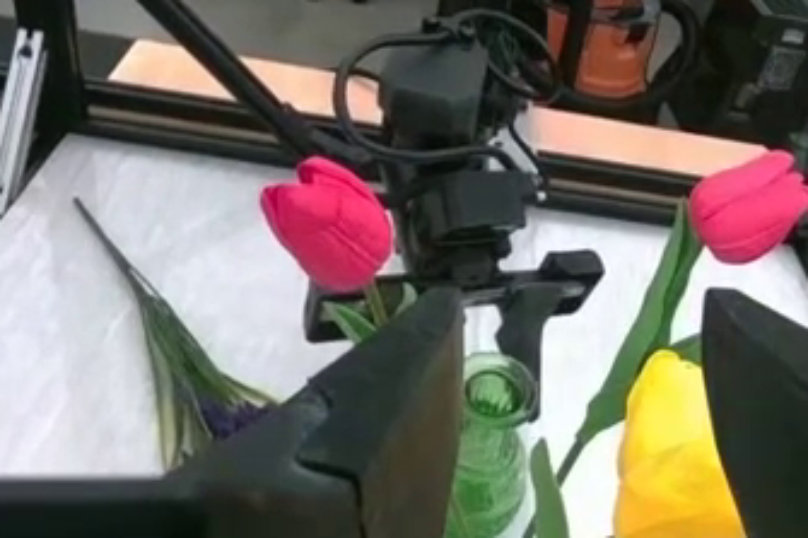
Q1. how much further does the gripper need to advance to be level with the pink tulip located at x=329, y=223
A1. 0.130 meters

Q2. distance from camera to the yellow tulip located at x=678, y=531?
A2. 0.191 meters

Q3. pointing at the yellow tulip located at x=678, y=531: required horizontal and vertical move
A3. right 0.030 meters and down 0.092 meters

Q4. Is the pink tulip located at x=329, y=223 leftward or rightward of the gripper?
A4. left

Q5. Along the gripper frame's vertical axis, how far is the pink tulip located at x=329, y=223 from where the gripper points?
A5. down 0.043 meters

